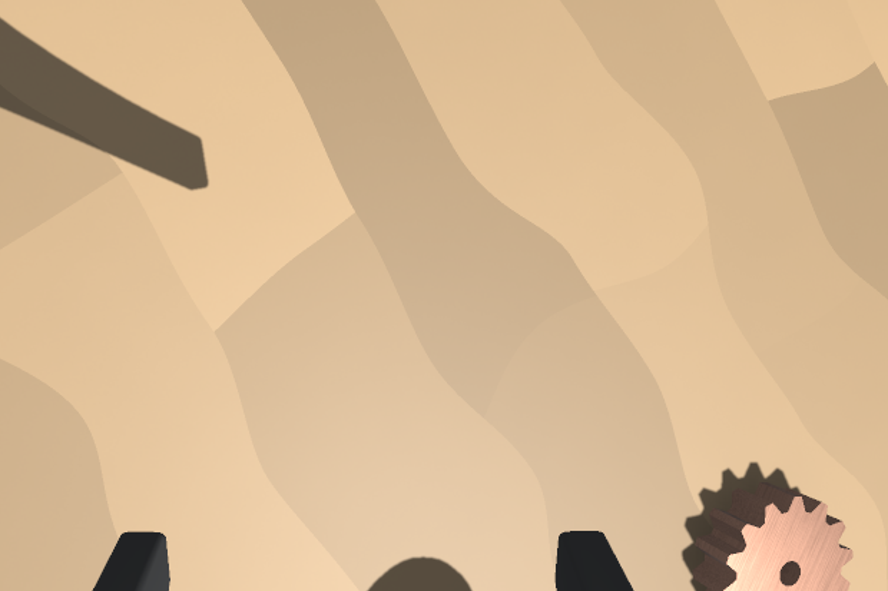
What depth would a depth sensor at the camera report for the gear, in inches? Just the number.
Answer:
9.3
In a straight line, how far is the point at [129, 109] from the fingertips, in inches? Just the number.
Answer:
5.2
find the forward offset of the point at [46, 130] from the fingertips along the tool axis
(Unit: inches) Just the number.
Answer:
3.9
